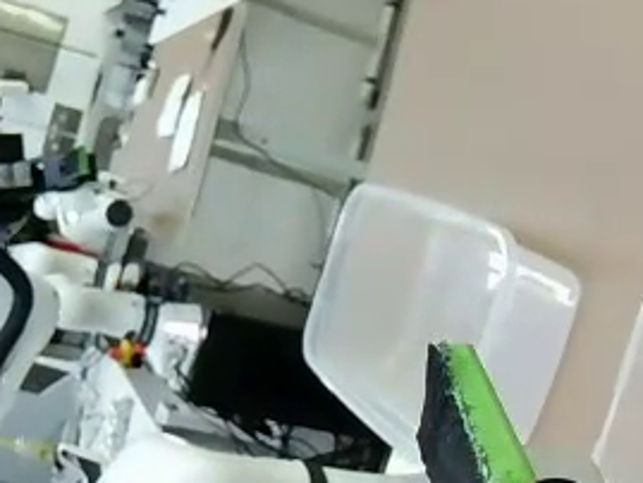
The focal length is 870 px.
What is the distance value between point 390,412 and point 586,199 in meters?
0.348

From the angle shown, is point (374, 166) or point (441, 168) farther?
point (374, 166)

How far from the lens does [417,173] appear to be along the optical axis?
1.054 metres

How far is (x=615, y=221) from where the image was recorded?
716 mm

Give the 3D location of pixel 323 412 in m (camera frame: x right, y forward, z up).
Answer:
(0.014, 2.192, -0.434)

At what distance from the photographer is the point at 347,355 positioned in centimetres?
109.9

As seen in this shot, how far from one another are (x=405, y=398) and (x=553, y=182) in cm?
29.4

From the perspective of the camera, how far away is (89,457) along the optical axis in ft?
7.170

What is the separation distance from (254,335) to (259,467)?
1158mm

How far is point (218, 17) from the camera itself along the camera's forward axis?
6.975ft

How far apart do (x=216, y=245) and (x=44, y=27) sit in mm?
2431

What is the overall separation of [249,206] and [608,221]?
2738 mm

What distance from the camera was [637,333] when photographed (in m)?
0.626

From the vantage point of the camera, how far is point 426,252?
98.8cm

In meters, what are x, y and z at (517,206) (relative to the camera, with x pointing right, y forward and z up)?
(0.196, 0.851, 0.032)

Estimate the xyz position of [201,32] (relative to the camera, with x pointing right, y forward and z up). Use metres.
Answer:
(-0.306, 2.222, 0.549)

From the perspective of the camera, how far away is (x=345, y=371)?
1096mm

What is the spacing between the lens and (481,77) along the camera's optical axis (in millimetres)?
968

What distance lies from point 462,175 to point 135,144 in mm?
1792
